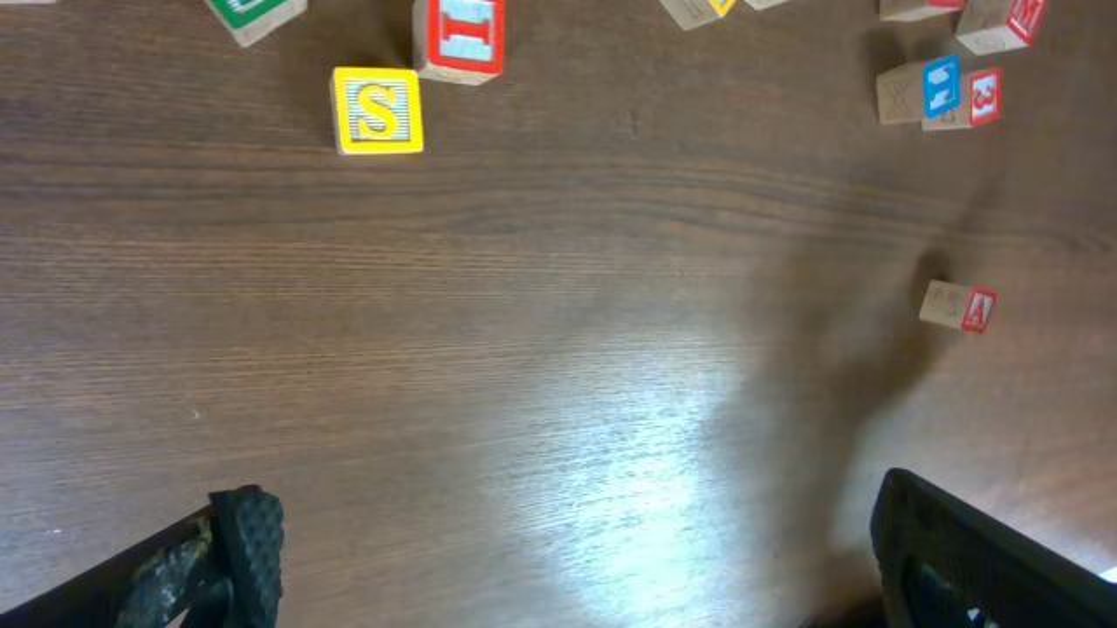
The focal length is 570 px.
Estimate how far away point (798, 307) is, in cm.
36.5
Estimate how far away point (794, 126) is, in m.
0.332
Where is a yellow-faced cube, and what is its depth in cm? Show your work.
Location: (377, 102)
Edge pixels: (336, 112), (422, 108)
Size in the image = √((422 − 336)² + (112 − 108)²) = 86 px
Actual size ≈ 3.1 cm
Depth = focal length × actual size ÷ size in the image = 570 × 3.1 ÷ 86 = 20.5 cm
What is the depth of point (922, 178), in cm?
38.6
